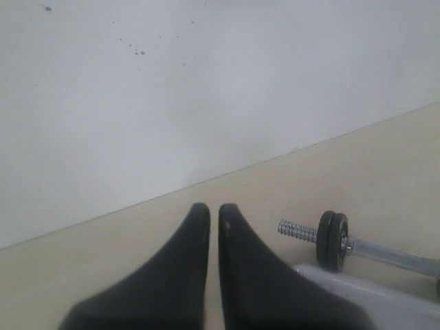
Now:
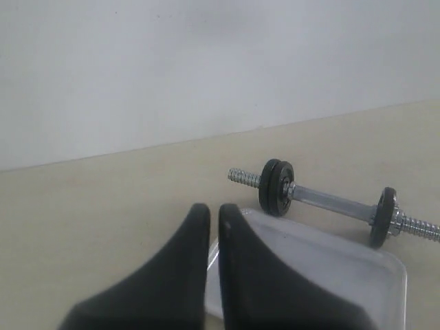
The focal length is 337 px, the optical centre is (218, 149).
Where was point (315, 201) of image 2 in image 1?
[377, 256]
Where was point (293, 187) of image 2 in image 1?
[352, 242]
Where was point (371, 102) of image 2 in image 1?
[413, 104]
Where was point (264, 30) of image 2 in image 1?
[298, 59]
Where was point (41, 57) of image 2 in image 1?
[71, 129]
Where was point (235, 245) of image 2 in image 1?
on the gripper
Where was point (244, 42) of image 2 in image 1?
[277, 74]
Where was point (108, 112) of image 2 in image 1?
[144, 165]
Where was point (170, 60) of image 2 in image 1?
[201, 106]
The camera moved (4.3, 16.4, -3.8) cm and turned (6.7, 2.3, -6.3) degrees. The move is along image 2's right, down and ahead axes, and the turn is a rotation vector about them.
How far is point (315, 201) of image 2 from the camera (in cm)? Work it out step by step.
In image 1: (377, 256)
Lens distortion: small
With the camera's turn undone = (377, 256) rotated by (-6.7, -2.3, 6.3) degrees = (353, 316)
Disparity in y = 316 - 201 = 115 px
Pixels from centre = 316 - 149 = 167 px
Depth = (focal length * move down - pixels from centre * move ahead) / disparity = (337 * 16.4 - 167 * (-3.8)) / 115 = (5526.8 - (-634.6)) / 115 = 6161.4 / 115 = 53.6 cm
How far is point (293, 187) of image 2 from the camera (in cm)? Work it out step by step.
In image 1: (352, 242)
Lens distortion: small
With the camera's turn undone = (352, 242) rotated by (-6.7, -2.3, 6.3) degrees = (328, 298)
Disparity in y = 298 - 187 = 111 px
Pixels from centre = 298 - 149 = 149 px
Depth = (focal length * move down - pixels from centre * move ahead) / disparity = (337 * 16.4 - 149 * (-3.8)) / 111 = (5526.8 - (-566.2)) / 111 = 6093 / 111 = 54.9 cm
